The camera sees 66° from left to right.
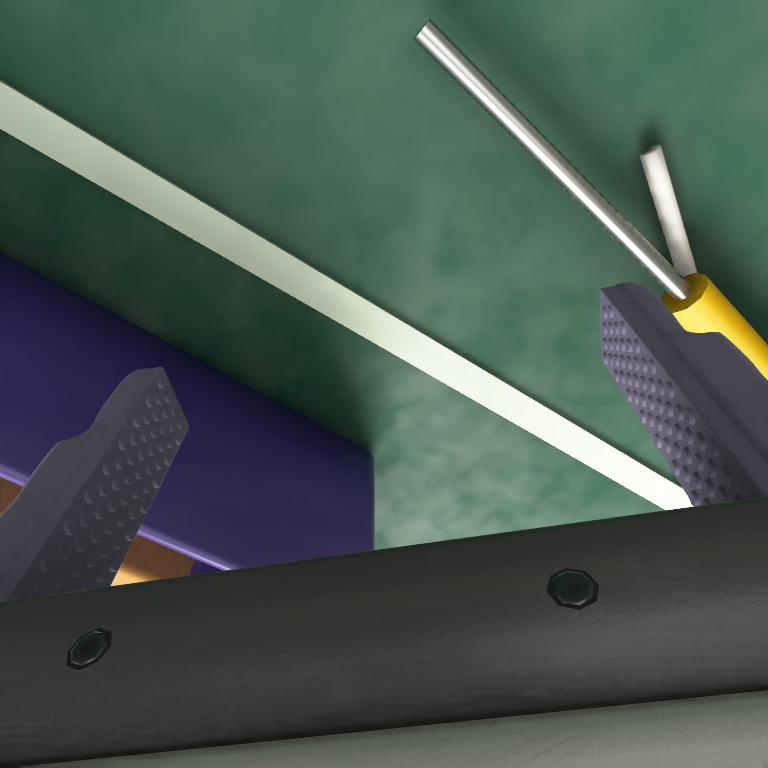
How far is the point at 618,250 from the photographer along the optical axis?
31.5 centimetres

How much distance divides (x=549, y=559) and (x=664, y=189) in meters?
0.278

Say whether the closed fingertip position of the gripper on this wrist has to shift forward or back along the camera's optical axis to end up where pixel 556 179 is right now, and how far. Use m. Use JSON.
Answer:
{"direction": "forward", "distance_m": 0.118}

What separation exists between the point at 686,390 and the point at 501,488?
1.030ft

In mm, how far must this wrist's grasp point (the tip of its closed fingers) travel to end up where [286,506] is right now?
166

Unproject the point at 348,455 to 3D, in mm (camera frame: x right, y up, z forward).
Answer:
(-22, -44, 361)

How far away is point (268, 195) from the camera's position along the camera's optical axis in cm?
29.6

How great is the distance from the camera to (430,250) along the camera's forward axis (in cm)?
31.3

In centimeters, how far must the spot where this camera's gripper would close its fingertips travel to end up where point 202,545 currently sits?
14.3

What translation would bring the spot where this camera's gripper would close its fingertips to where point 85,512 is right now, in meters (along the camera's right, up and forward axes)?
(-0.055, -0.030, -0.040)

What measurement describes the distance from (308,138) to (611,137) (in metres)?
0.145

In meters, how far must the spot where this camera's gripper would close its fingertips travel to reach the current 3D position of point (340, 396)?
0.212

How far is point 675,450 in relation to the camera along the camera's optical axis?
10.7 centimetres

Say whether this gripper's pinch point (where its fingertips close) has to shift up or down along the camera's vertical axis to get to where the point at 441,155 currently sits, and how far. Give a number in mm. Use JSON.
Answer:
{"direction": "up", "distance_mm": 105}

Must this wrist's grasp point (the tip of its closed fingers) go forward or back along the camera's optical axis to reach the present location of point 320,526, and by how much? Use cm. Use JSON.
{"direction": "forward", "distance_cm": 14.9}

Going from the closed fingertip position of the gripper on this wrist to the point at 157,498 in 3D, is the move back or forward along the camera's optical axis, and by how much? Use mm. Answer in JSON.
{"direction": "forward", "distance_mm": 100}

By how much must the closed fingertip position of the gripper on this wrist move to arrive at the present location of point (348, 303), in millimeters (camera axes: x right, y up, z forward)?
(-18, 38, 173)

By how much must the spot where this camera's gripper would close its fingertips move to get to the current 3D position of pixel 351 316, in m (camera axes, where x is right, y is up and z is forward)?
(-0.017, 0.032, 0.177)

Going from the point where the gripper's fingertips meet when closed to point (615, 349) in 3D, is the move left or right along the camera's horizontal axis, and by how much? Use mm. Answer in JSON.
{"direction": "right", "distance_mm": 53}

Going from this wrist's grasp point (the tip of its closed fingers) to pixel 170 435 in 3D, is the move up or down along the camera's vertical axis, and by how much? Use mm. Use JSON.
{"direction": "down", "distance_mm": 19}
